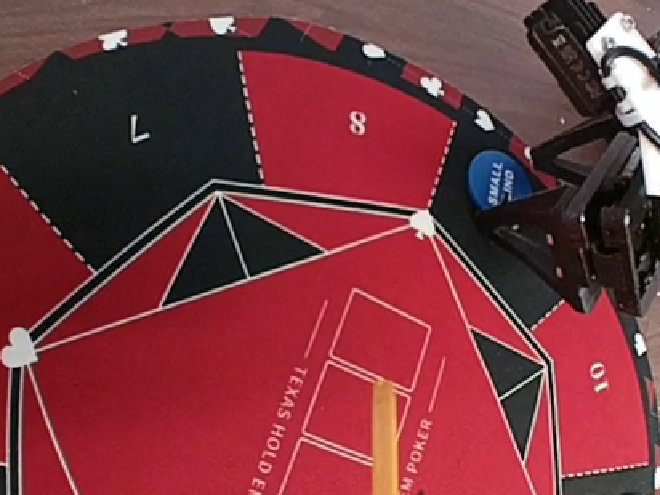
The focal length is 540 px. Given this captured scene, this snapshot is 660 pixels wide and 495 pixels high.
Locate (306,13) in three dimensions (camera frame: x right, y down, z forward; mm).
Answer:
(-16, -138, 298)

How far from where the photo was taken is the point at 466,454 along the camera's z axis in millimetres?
250

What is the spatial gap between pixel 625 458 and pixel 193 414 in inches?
10.42

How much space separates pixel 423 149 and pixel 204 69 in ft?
0.419

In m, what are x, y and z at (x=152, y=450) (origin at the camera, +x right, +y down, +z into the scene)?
(-0.072, 0.080, 0.198)

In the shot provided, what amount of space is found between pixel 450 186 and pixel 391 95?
6.3 cm

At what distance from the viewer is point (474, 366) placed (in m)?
0.267

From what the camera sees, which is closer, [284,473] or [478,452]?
[284,473]

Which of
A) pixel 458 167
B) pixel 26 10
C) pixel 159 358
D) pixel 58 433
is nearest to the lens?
pixel 58 433

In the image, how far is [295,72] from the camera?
27.8 cm

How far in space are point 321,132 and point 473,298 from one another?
0.119 meters

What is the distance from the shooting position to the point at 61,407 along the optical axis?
189 mm

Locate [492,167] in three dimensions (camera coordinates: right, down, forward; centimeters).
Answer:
(9.7, -4.8, 31.0)

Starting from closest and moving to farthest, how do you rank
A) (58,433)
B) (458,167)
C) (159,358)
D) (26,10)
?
(58,433)
(159,358)
(26,10)
(458,167)

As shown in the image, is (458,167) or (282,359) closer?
(282,359)

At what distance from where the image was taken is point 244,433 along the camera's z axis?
0.214 metres

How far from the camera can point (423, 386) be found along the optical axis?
25.2cm

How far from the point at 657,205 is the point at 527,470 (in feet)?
0.505

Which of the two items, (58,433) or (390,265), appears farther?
(390,265)

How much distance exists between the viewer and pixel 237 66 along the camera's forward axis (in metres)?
0.265

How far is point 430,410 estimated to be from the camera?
24.9 cm

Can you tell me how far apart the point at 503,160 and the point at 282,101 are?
0.140 m

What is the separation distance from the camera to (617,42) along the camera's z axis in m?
0.194
